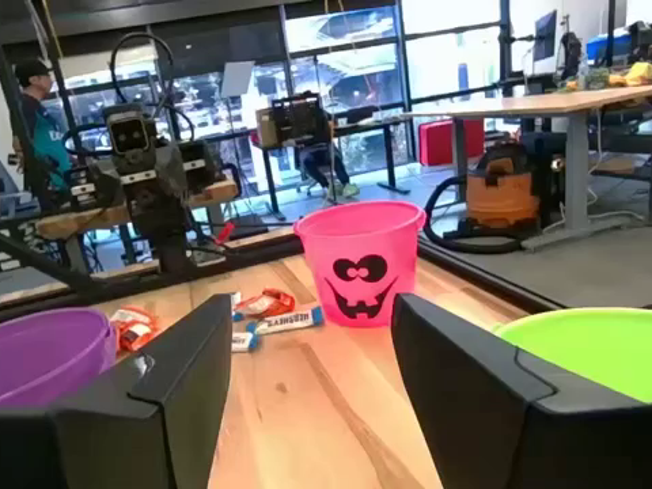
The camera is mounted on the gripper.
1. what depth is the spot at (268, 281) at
0.69 metres
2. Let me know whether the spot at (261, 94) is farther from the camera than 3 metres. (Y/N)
Y
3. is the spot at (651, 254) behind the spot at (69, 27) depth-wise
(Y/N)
N
